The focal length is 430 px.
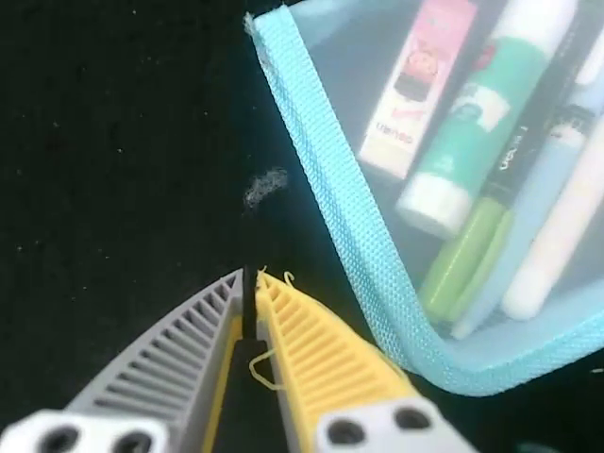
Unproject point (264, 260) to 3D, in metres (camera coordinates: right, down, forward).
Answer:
(-0.014, 0.013, 0.168)

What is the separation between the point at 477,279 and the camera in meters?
0.16

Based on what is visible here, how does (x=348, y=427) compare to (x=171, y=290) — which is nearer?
(x=348, y=427)

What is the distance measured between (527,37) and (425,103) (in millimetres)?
48

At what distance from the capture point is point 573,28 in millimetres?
172

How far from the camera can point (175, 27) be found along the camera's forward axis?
0.19m

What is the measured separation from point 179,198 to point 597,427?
0.590 ft

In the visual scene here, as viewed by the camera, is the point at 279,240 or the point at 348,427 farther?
the point at 279,240

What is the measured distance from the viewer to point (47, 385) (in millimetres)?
168

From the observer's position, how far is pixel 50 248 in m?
0.18

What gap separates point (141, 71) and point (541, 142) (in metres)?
0.17

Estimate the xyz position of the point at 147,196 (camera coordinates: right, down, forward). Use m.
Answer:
(-0.064, -0.013, 0.177)

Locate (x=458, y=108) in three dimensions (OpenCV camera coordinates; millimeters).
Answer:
(63, -48, 171)

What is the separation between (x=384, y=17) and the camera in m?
0.18

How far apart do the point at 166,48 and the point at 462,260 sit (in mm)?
154

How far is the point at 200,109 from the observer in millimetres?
182

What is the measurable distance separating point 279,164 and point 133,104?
2.76 inches

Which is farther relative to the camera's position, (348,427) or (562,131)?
(562,131)

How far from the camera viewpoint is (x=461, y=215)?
0.16m

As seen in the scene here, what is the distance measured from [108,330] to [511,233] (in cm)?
16.1

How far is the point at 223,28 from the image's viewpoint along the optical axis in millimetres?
188
